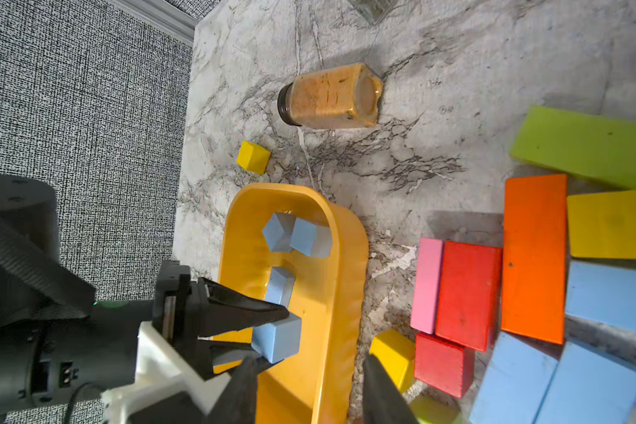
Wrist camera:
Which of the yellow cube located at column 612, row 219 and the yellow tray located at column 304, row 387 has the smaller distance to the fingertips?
The yellow cube.
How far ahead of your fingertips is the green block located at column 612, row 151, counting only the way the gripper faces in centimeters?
8 centimetres.
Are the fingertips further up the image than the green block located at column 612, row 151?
No.
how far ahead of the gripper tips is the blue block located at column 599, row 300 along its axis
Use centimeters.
5 centimetres.
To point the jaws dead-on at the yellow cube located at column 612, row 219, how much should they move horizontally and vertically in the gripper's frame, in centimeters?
Right 15 centimetres / up 3 centimetres.
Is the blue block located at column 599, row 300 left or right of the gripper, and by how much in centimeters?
Right 15 centimetres.
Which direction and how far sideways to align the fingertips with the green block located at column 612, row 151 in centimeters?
Right 16 centimetres.
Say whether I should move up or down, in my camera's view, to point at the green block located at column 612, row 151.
Up.
